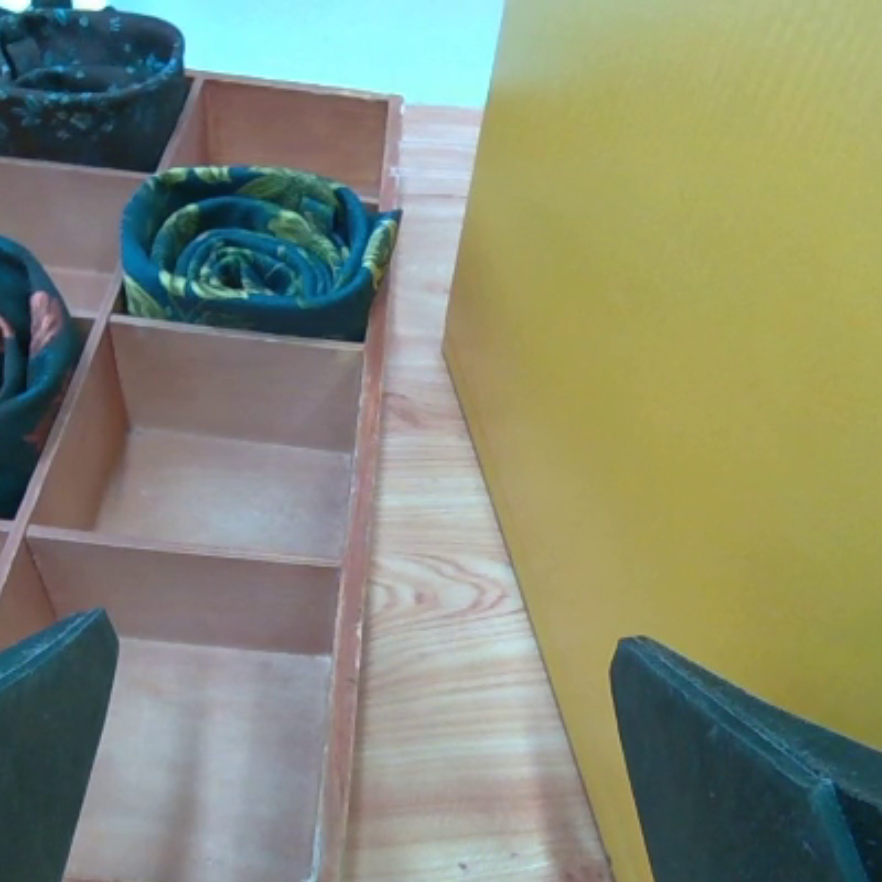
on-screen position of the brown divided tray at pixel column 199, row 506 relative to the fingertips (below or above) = above
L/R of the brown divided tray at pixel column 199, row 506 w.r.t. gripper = left
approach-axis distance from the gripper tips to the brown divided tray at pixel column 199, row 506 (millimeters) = 107
